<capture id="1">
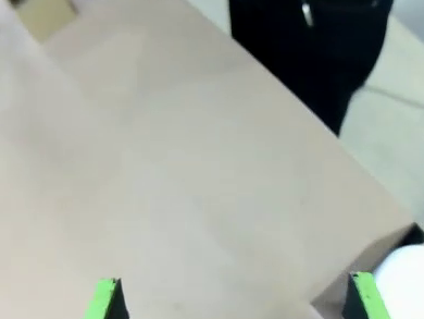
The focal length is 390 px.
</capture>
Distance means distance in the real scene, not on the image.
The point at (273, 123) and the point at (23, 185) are 36.8 centimetres apart.
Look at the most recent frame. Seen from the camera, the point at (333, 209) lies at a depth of 49.8 centimetres.
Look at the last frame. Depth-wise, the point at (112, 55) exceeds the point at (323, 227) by 10.8 centimetres.
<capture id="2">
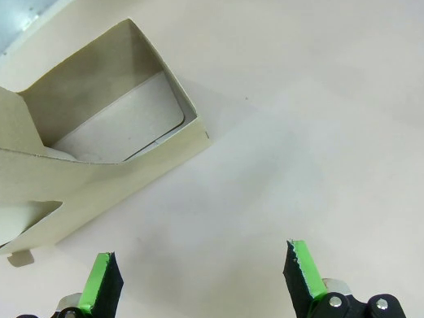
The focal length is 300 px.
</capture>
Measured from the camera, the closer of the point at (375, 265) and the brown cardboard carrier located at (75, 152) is the point at (375, 265).
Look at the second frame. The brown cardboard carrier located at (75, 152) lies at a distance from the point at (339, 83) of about 24.9 centimetres.
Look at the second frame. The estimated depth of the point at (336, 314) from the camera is 8.1 centimetres.
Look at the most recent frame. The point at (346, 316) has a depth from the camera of 8.4 centimetres.
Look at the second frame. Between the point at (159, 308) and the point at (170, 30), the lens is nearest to the point at (159, 308).
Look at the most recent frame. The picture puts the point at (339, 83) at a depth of 24.4 centimetres.
